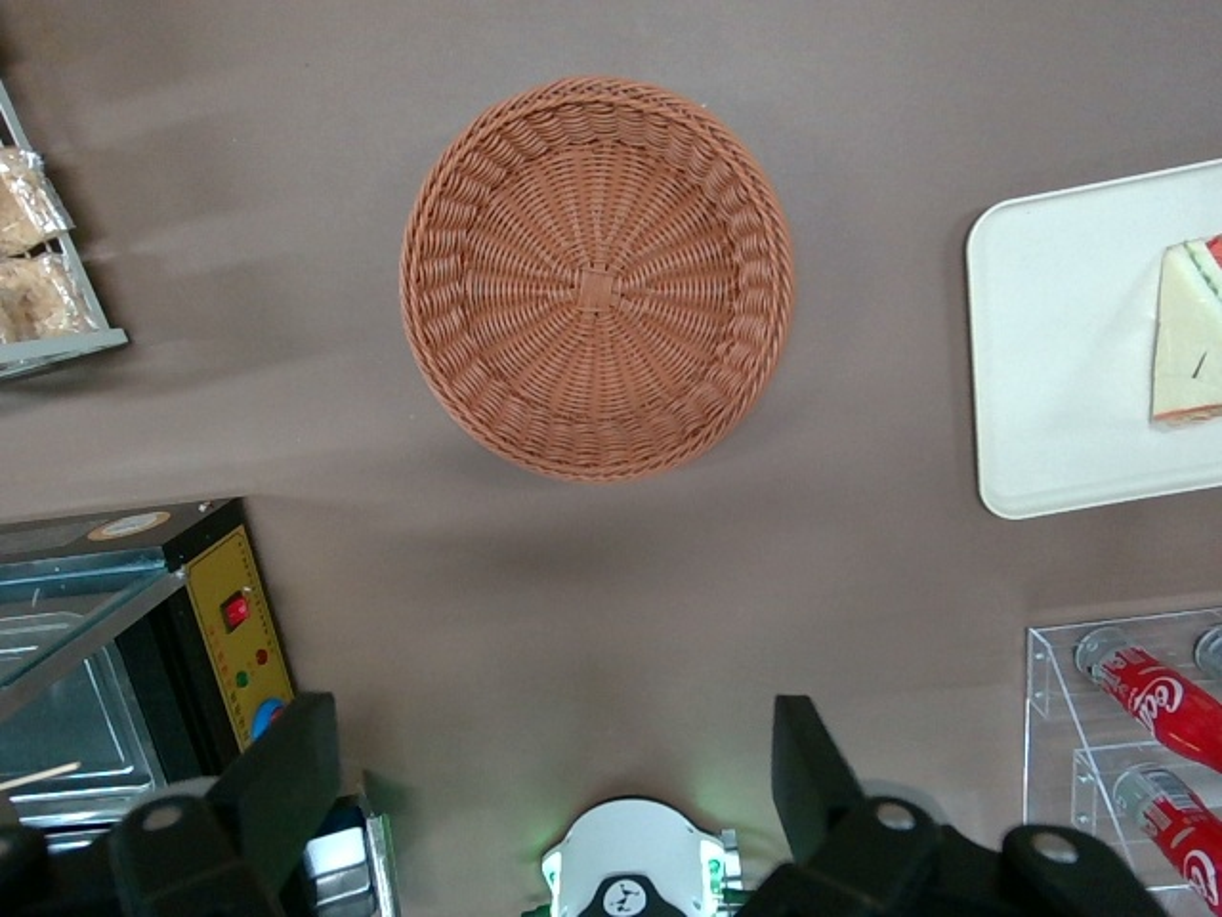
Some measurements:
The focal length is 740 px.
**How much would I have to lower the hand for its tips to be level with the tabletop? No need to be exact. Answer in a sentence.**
The drop is 19 in.

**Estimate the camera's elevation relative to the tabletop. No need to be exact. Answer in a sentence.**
It's 24 in up.

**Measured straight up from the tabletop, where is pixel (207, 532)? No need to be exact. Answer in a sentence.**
Its height is 3 in.

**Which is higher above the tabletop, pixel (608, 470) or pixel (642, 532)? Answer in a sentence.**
It's pixel (608, 470).

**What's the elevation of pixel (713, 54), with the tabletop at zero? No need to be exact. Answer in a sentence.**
Its height is 0 in.

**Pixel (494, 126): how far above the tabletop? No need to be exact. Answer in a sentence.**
Its height is 2 in.

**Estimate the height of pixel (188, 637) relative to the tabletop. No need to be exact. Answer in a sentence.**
Its height is 5 in.

